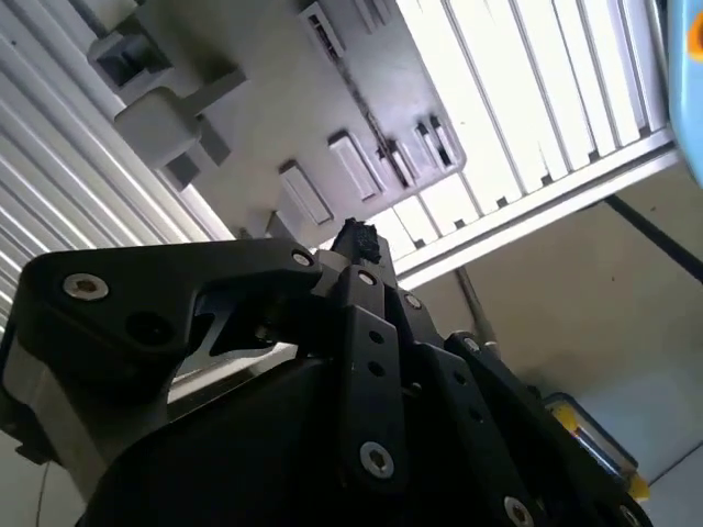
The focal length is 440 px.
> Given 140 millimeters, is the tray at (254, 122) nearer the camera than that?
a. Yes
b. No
b
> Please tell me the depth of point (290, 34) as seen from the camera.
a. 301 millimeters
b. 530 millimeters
a
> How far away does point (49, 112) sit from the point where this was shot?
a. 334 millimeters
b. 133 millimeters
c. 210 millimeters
a
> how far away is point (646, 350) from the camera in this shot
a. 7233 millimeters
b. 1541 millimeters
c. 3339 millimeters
b
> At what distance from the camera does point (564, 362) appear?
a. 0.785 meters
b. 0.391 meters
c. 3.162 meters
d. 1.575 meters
d
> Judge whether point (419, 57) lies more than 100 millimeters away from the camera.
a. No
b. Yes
b
